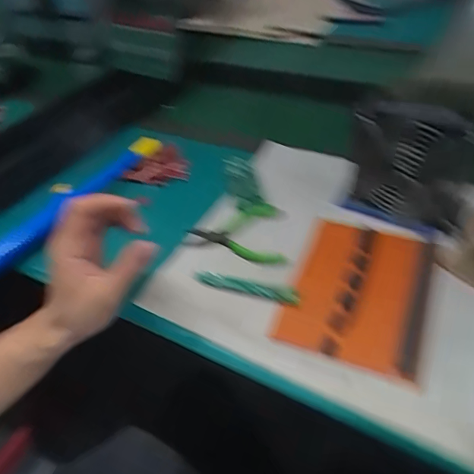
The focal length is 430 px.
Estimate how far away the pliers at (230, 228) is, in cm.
48.2
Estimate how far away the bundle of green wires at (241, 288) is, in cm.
42.5
